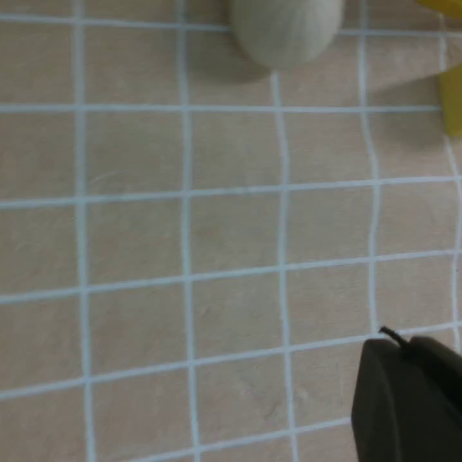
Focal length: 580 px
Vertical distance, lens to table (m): 0.265
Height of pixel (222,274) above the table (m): 0.000
